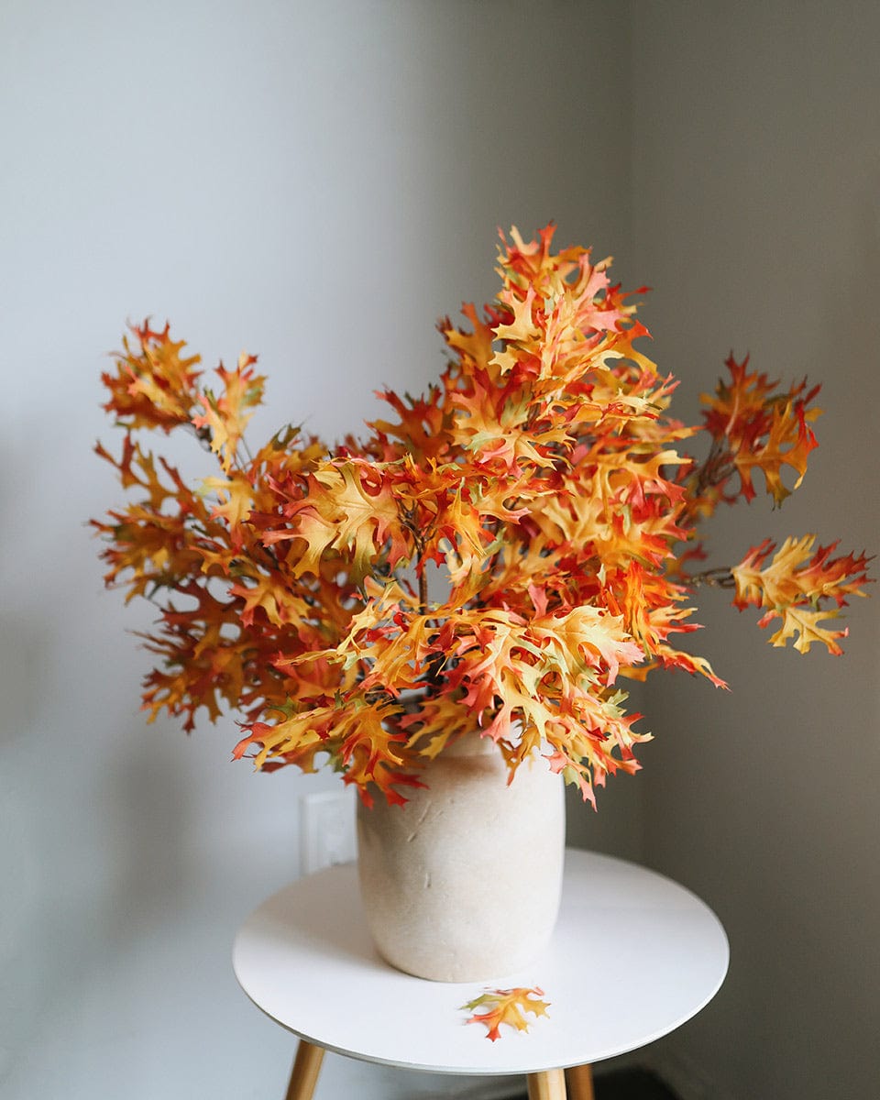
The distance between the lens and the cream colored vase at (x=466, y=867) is 1.17 m.
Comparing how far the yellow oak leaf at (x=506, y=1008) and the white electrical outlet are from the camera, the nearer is the yellow oak leaf.
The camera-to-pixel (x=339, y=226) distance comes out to 1.53 m.
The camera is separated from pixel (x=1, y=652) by 1.44 m.
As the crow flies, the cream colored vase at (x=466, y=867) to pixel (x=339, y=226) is 0.67 m.
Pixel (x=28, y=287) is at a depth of 1.42 m.
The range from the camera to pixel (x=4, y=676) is 1.44 m.
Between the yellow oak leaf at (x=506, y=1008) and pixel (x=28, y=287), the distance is 0.77 m.
